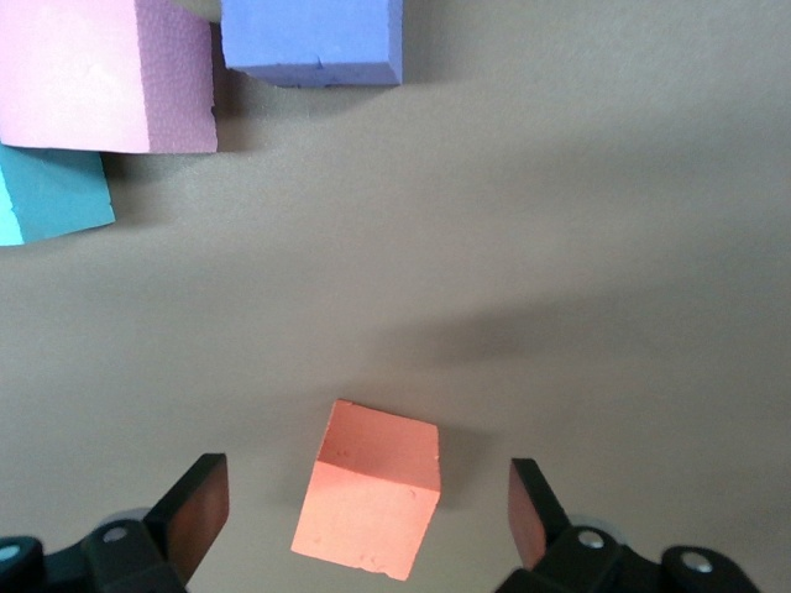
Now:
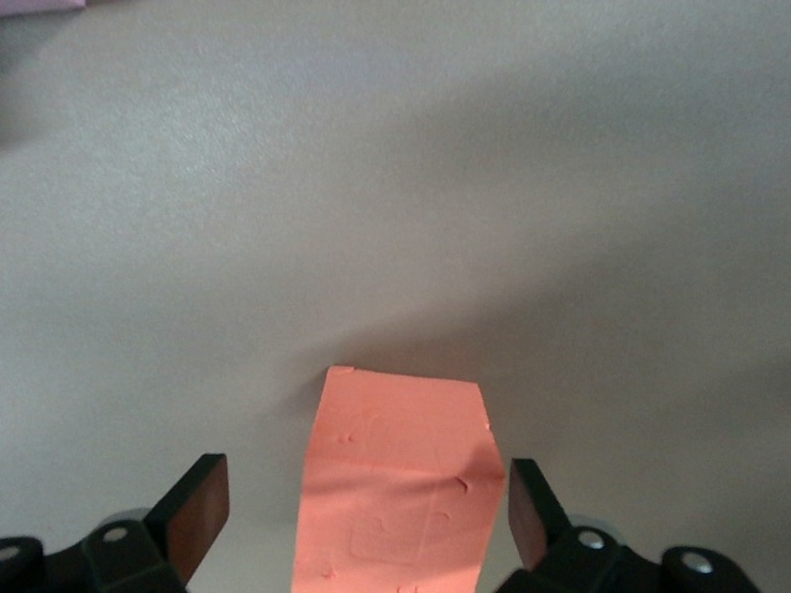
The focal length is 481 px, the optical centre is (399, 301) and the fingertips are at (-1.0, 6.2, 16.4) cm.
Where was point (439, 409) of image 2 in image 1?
[407, 441]
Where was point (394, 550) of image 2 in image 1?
[363, 531]
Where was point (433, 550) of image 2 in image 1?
[388, 534]
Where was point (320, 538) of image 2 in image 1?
[316, 518]
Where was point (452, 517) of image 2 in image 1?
[403, 513]
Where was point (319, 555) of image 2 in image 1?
[313, 528]
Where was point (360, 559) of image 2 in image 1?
[340, 534]
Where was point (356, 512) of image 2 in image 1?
[342, 503]
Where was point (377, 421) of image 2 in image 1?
[364, 444]
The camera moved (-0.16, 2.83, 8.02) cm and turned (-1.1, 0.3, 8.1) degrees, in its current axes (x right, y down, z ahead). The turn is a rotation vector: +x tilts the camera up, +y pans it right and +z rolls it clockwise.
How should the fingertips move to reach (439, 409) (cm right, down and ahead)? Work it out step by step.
Same point in image 1: (407, 441)
Lens distortion: small
Without the rotation = (407, 441) rotated by (1.1, -0.3, -8.1) degrees = (423, 429)
Disparity in y = 429 - 409 = 20 px
Pixels from centre = 429 - 301 = 128 px
Depth = (focal length * move down - pixels from centre * move ahead) / disparity = (481 * 2.83 - 128 * 8.02) / 20 = (1361.23 - 1026.56) / 20 = 334.67 / 20 = 16.7 cm
Right of the camera = (x - centre x) * depth / focal length = (439 - 399) * 16.7 / 481 = 1.4 cm
Down from the camera = (y - centre y) * depth / focal length = (409 - 301) * 16.7 / 481 = 3.7 cm
Offset = (right, down, depth) - fingertips = (1.4, 3.7, 16.7) - (-1.0, 6.2, 16.4) = (2.4, -2.5, 0.3) cm
If I closed now, would that point be between the fingertips? no
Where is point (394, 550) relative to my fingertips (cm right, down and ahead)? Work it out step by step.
Same point in image 1: (363, 531)
Lens distortion: small
Without the rotation = (363, 531) rotated by (1.1, -0.3, -8.1) degrees = (393, 523)
Disparity in y = 523 - 550 = -27 px
Pixels from centre = 523 - 301 = 222 px
Depth = (focal length * move down - pixels from centre * move ahead) / disparity = (481 * 2.83 - 222 * 8.02) / (-27) = (1361.23 - 1780.44) / (-27) = -419.21 / (-27) = 15.5 cm
Right of the camera = (x - centre x) * depth / focal length = (394 - 399) * 15.5 / 481 = -0.2 cm
Down from the camera = (y - centre y) * depth / focal length = (550 - 301) * 15.5 / 481 = 8.0 cm
Offset = (right, down, depth) - fingertips = (-0.2, 8.0, 15.5) - (-1.0, 6.2, 16.4) = (0.8, 1.8, -0.9) cm
If I closed now, would that point be between the fingertips? no
